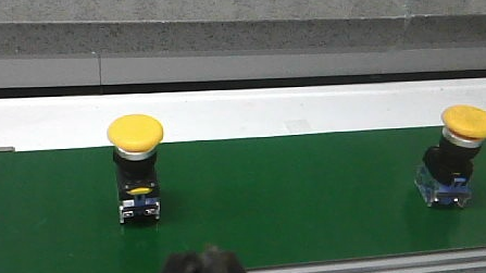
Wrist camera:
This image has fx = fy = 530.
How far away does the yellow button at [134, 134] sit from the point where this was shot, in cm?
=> Roughly 35.3 cm from the viewpoint.
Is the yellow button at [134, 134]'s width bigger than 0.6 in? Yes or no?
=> Yes
